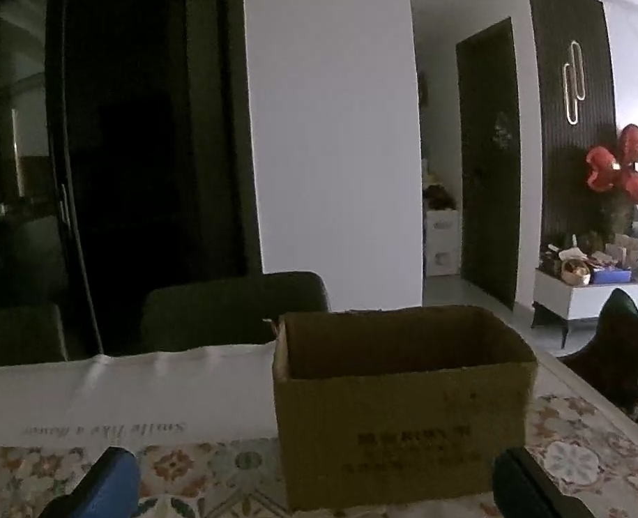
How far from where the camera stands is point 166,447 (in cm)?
46.8

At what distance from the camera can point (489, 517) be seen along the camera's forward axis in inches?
12.88

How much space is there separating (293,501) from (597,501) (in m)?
0.32

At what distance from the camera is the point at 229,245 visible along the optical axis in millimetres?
1614

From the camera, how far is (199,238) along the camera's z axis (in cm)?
161.4

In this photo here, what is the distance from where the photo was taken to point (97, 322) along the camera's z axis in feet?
5.27

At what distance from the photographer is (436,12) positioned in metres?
3.03

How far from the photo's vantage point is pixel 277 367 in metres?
0.35

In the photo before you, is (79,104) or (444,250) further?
(444,250)

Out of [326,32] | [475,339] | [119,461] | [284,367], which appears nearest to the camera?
[119,461]

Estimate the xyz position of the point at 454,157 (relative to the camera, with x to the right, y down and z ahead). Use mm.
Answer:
(1197, -933, 3649)

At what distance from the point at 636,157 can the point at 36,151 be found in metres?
3.35

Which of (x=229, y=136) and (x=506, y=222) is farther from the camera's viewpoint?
(x=506, y=222)

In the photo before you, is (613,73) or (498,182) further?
(498,182)

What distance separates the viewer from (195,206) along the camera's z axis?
5.215 ft

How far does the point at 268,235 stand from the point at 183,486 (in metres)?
1.14

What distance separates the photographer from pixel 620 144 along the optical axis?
2301 millimetres

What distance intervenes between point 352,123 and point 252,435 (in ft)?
3.94

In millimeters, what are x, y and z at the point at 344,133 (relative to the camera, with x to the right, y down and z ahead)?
(89, -441, 1456)

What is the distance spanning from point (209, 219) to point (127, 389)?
1052 mm

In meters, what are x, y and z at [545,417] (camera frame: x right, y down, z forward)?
(0.299, 0.195, 0.475)

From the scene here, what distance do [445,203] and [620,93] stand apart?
1.88 meters

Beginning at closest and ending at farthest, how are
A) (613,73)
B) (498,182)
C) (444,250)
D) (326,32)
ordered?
(326,32)
(613,73)
(498,182)
(444,250)
